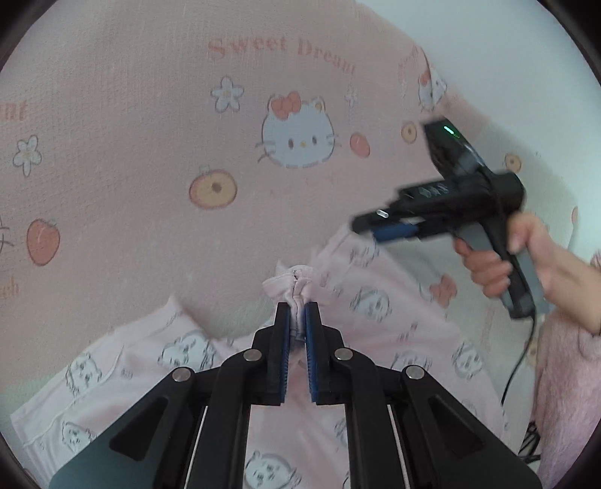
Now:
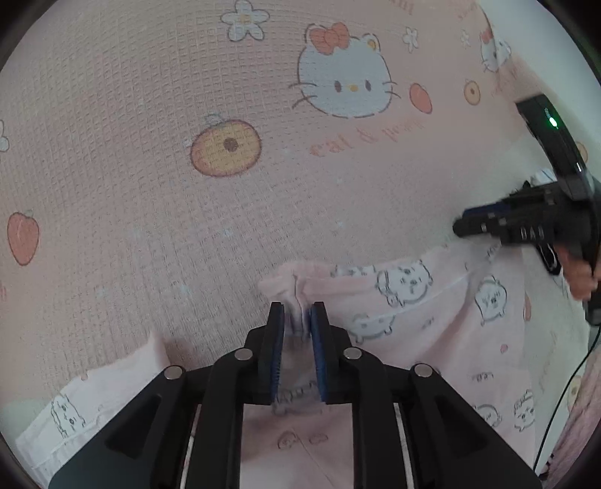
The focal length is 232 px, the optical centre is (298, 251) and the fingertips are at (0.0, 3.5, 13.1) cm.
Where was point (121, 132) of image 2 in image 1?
[139, 172]
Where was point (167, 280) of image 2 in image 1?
[176, 272]
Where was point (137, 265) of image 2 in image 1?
[152, 264]
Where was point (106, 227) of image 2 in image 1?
[126, 239]
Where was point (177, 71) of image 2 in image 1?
[180, 133]
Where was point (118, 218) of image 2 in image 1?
[135, 233]
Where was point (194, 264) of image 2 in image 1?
[196, 262]
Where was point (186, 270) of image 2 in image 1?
[190, 266]
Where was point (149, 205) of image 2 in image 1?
[160, 225]
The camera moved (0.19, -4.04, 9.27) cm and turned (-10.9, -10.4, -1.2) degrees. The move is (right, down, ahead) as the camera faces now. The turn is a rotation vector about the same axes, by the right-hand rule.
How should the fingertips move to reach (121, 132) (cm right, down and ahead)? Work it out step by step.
Same point in image 1: (139, 172)
Lens distortion: too large to triangulate
Depth by eye ~ 15.2 cm
Right of the camera ~ -17.0 cm
Down from the camera ~ -11.5 cm
Offset = (right, down, depth) - fingertips = (-17.0, -11.5, 15.2) - (0.0, 3.5, 13.1) = (-17.0, -15.0, 2.1) cm
If I closed now, would that point be between the fingertips? no
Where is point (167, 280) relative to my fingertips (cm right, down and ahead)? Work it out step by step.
Same point in image 1: (176, 272)
Lens distortion: large, but it has little effect on this depth
Without the rotation = (176, 272) rotated by (10.9, 10.4, 1.2) degrees = (226, 226)
Parallax in x = 226 - 167 = 59 px
Pixels from centre = 226 - 298 = -72 px
Depth = (focal length * move right - pixels from centre * move ahead) / parallax = (232 * 0.19 - (-72) * 9.27) / 59 = (44.08 - (-667.44)) / 59 = 711.52 / 59 = 12.1 cm
Right of the camera ~ -7.8 cm
Down from the camera ~ 1.7 cm
Offset = (right, down, depth) - fingertips = (-7.8, 1.7, 12.1) - (0.0, 3.5, 13.1) = (-7.8, -1.8, -1.0) cm
If I closed now, would that point be between the fingertips? no
